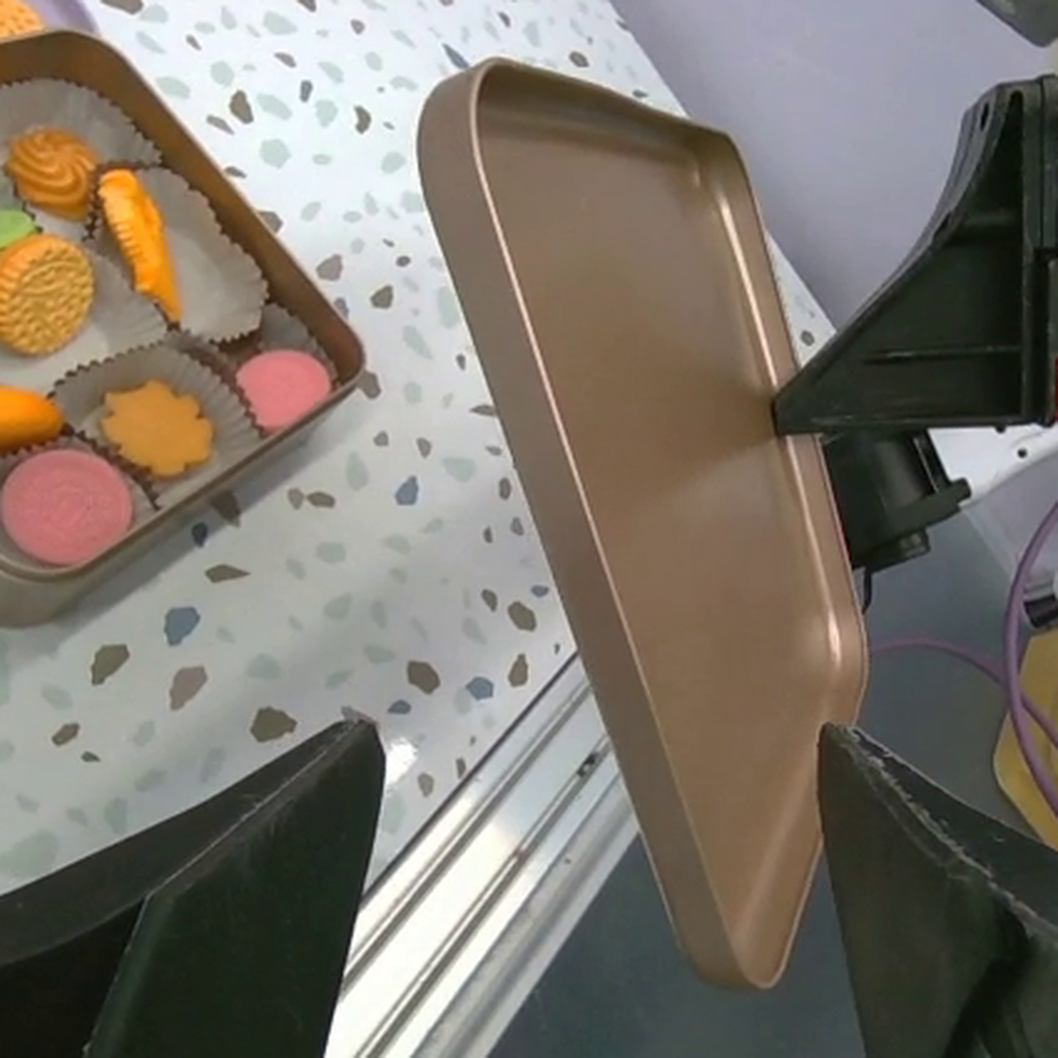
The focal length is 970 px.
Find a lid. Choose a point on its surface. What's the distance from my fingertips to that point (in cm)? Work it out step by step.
Where the fingertips would meet: pixel (594, 733), depth ~ 14.8 cm
Lid: pixel (596, 217), depth ~ 22.5 cm
Forward = object depth - fingertip depth = 22.5 - 14.8 = 7.7 cm
Right of the fingertips ~ -0.4 cm
Down from the fingertips ~ -10.7 cm
Distance = sqrt(forward**2 + right**2 + down**2) = sqrt(7.7**2 + (-0.4)**2 + (-10.7)**2) = 13.2 cm
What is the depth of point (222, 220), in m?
0.437
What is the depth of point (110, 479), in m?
0.377
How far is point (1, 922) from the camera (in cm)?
7.3
